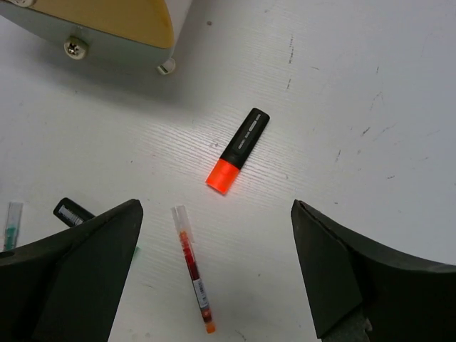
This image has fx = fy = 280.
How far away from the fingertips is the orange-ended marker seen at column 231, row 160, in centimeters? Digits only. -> 16.6
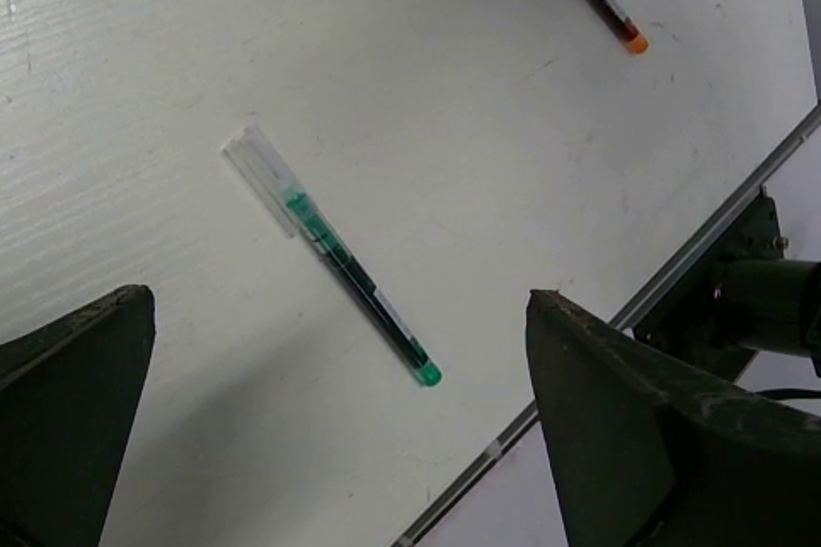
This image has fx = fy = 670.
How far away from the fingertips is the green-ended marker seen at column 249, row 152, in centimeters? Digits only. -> 11.0
